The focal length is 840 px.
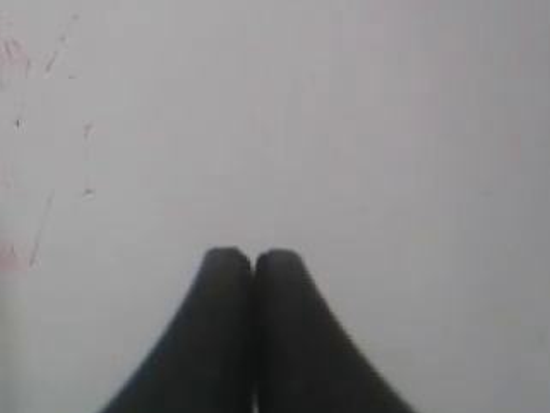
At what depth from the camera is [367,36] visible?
1.522 feet

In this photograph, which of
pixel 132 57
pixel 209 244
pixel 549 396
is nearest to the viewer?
pixel 549 396

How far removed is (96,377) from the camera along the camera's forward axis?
0.411 metres

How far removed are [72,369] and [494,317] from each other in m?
0.200

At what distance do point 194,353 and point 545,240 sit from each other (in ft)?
1.184

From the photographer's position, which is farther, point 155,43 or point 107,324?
point 155,43

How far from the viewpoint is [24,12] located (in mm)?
479

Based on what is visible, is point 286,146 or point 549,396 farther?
point 286,146

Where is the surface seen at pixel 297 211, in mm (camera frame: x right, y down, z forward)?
(11, 2, 433)

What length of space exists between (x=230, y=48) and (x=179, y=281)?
133 mm

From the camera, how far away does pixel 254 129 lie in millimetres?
448

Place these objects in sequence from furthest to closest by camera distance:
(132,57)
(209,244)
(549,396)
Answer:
(132,57) > (209,244) > (549,396)

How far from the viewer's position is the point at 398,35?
46.3 cm

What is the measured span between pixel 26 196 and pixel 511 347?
9.87 inches

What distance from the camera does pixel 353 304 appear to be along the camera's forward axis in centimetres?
41.7

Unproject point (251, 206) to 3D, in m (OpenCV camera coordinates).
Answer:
(-0.012, 0.000, 0.434)

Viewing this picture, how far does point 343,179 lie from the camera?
17.23 inches

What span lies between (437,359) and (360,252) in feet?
0.197

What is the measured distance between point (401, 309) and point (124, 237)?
142 mm

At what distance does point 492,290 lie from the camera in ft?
1.364

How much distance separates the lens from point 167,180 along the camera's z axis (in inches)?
17.37

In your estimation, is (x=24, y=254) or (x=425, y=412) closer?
(x=425, y=412)

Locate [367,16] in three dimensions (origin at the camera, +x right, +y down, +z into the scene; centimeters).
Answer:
(5.2, -10.7, 46.8)
